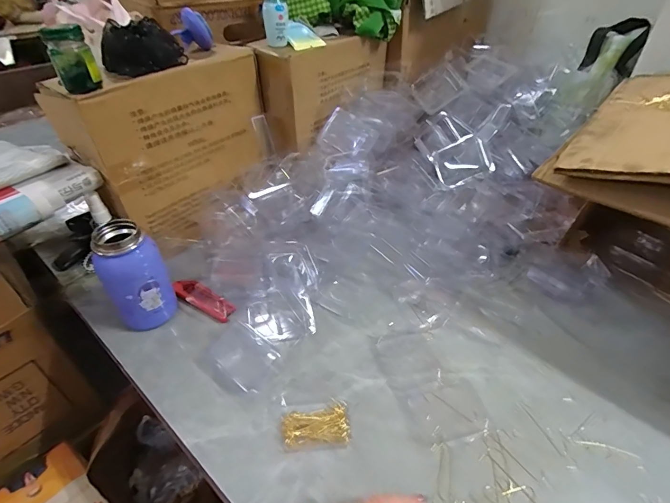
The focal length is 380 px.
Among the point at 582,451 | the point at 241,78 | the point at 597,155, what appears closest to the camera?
the point at 582,451

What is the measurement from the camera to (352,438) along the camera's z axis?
0.405 m

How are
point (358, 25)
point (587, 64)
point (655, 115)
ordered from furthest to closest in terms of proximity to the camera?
point (587, 64) → point (358, 25) → point (655, 115)

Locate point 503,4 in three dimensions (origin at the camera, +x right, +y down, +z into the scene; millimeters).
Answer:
(404, -591, 903)

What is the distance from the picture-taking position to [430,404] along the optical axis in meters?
0.435

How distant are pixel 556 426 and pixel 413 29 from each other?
0.719m

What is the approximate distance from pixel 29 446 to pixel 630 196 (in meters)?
0.992

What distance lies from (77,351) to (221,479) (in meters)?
0.734

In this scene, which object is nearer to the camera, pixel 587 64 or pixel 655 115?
pixel 655 115

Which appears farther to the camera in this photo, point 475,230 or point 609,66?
point 609,66

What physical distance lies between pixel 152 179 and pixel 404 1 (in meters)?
0.559

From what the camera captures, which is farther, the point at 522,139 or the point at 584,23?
the point at 584,23

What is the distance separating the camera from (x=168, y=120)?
0.544 meters

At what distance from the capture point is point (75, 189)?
50.2cm

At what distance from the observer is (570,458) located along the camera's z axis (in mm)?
391

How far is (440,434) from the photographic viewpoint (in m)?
0.409

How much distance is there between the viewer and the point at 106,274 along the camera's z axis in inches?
17.86

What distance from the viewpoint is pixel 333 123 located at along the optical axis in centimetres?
67.0

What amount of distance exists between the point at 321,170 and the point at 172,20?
40.9 centimetres

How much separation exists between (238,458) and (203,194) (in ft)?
1.362

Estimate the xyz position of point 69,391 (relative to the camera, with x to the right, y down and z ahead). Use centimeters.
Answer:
(-47.4, 25.0, 67.8)

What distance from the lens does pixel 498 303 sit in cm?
55.2

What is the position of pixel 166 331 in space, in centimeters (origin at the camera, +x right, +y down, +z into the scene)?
(-23.3, 11.1, 52.3)
